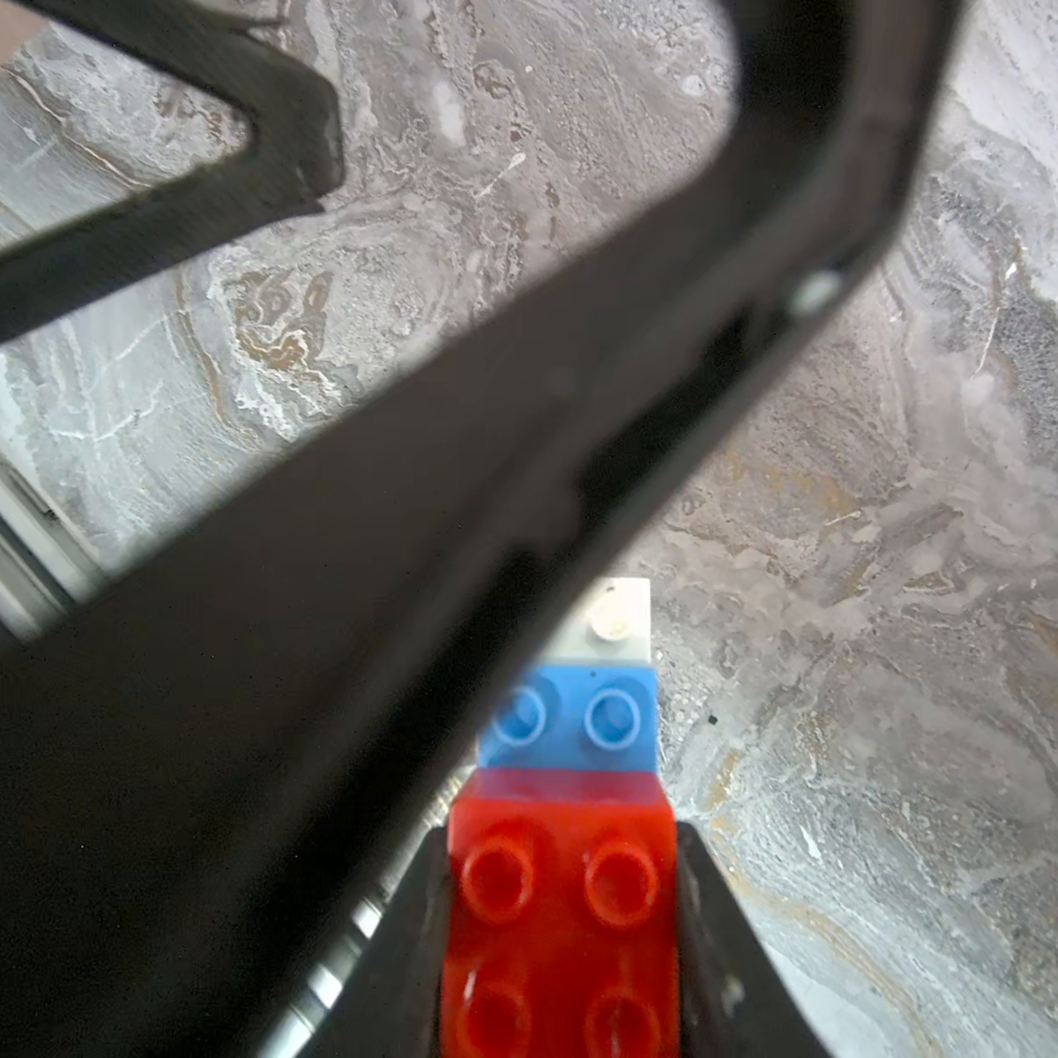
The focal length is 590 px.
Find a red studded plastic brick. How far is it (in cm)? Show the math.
Pixel: (560, 843)
Edges: (451, 913), (674, 913)
Span in the image = 674 - 451 = 223 px
Real span ~ 2.9 cm
Distance = focal length * real span / span in the image = 590 * 2.9 / 223 = 7.7 cm
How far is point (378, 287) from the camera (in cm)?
26.3
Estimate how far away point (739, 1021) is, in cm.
5.9
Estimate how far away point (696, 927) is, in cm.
7.1
